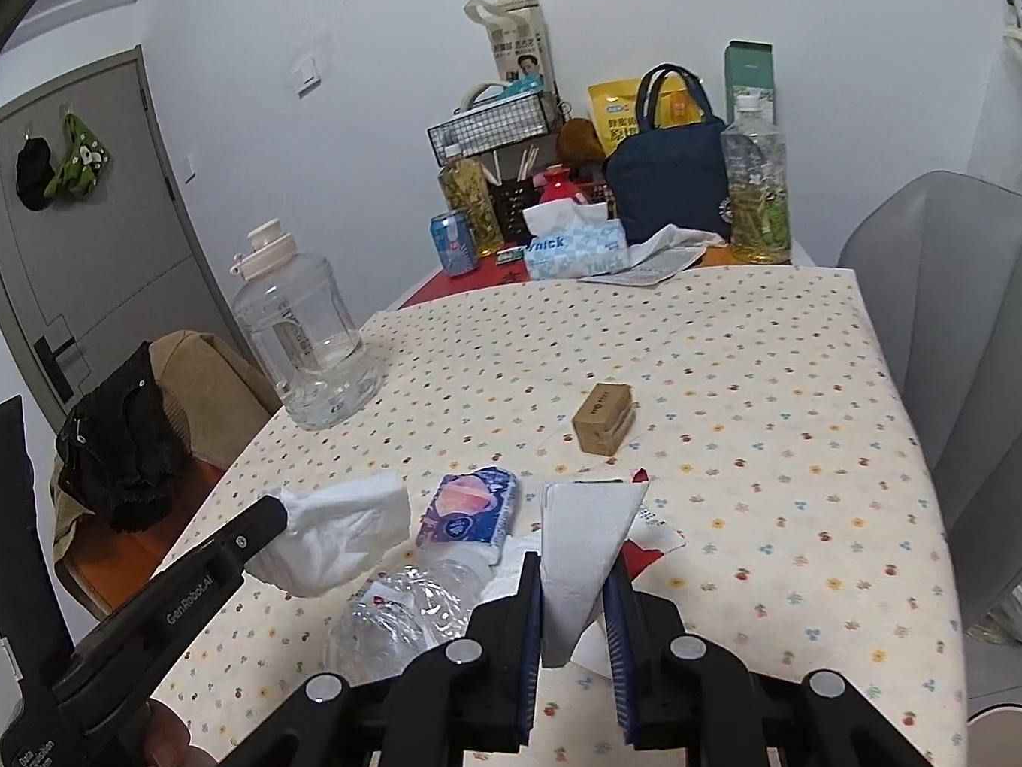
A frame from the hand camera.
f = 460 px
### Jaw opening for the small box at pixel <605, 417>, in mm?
40

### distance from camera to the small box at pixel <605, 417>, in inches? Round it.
12

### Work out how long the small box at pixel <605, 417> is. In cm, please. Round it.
6

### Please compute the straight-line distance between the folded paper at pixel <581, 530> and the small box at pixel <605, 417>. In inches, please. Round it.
8

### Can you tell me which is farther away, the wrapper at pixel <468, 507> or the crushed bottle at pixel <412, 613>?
wrapper

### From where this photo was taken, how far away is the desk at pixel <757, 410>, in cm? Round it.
34

